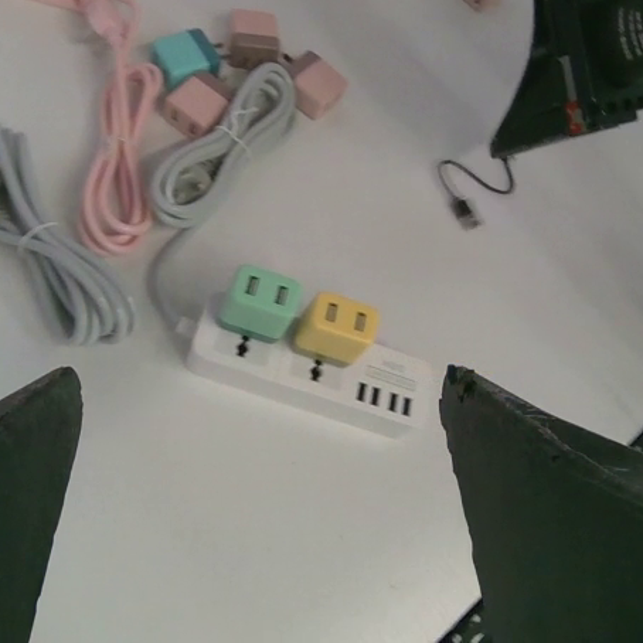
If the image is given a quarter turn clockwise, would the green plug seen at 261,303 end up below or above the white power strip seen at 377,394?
above
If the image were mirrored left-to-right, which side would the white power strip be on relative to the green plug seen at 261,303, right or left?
left
